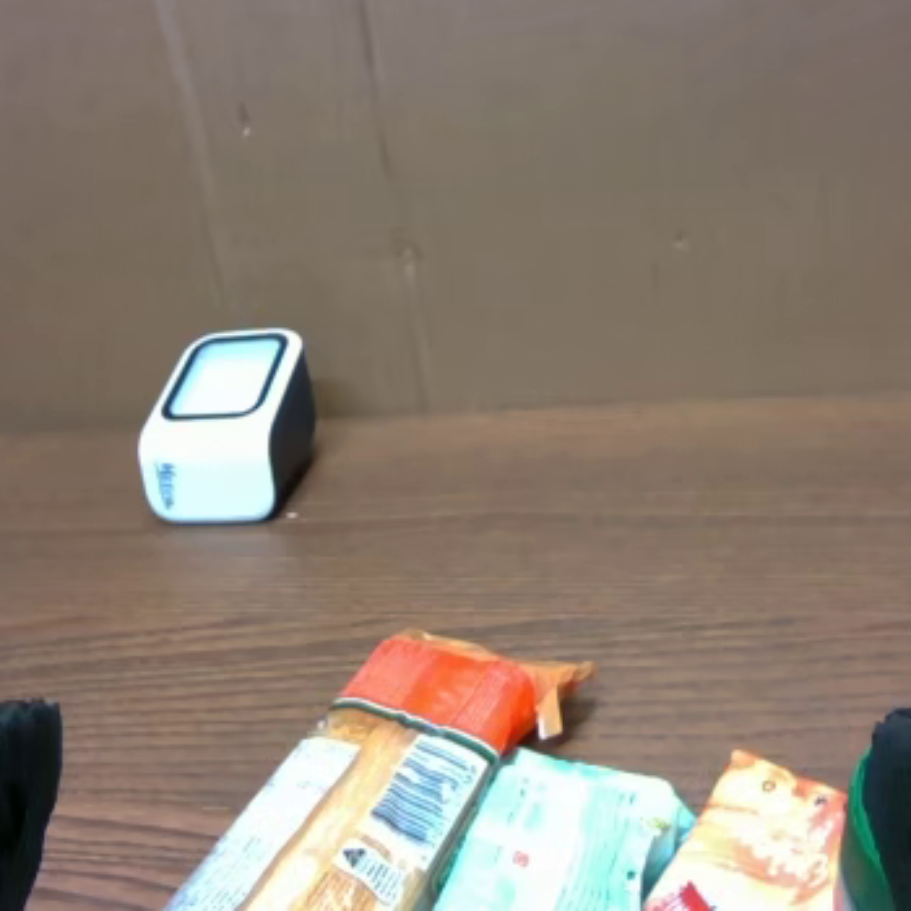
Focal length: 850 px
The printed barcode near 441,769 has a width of 2.5 centimeters.
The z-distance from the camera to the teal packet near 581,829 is 27.2 centimeters.
